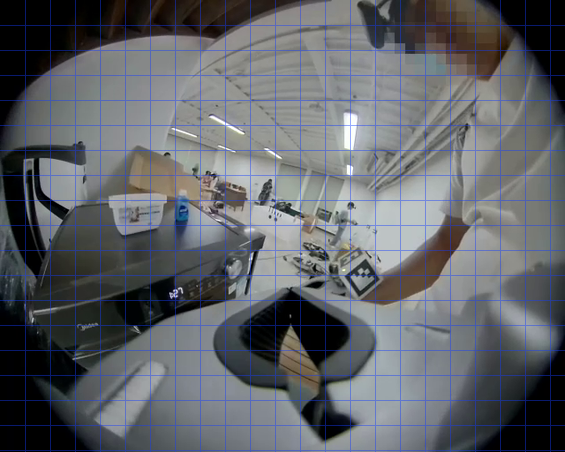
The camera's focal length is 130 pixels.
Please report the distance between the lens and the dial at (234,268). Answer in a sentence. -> I'd say 0.37 m.
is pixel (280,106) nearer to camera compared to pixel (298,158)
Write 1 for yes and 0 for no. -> 1
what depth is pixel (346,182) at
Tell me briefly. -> About 4.58 m from the camera.
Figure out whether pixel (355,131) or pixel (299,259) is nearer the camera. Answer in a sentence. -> That would be pixel (355,131).
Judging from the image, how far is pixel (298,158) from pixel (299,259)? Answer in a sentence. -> The distance is about 3.90 m.
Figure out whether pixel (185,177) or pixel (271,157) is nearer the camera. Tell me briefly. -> Closer: pixel (185,177)
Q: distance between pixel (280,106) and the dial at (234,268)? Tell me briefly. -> Looks like 3.02 m.
